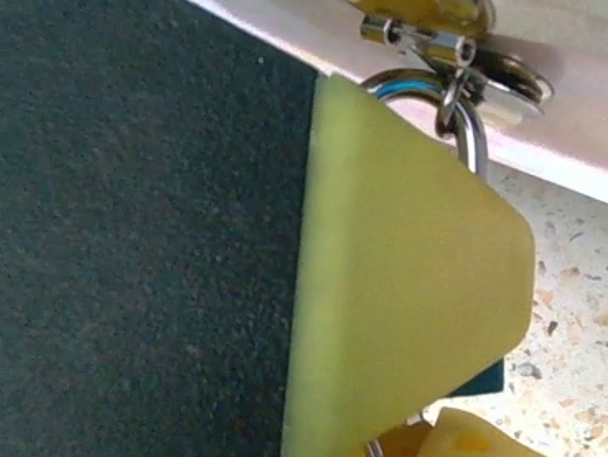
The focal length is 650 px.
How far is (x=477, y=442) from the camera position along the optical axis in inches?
3.09

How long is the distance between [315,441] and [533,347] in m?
0.113

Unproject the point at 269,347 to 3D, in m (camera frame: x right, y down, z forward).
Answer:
(-0.003, 0.010, 0.058)

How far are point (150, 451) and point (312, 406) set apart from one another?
0.014m

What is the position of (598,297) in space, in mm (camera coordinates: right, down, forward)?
(71, 17, 149)

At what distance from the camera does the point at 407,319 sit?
60 mm

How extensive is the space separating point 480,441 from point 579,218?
9.3 cm

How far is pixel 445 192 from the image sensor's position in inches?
2.48

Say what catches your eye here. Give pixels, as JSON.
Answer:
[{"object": "padlock", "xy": [465, 124]}]

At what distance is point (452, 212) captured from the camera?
6.4 centimetres

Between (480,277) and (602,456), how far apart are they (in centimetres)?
10.1

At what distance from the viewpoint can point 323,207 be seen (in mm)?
57

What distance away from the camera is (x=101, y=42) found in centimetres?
5.3

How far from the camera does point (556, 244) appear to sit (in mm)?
156

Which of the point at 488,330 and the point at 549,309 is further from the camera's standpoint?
the point at 549,309

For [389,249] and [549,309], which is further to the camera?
[549,309]

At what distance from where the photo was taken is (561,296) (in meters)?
0.153
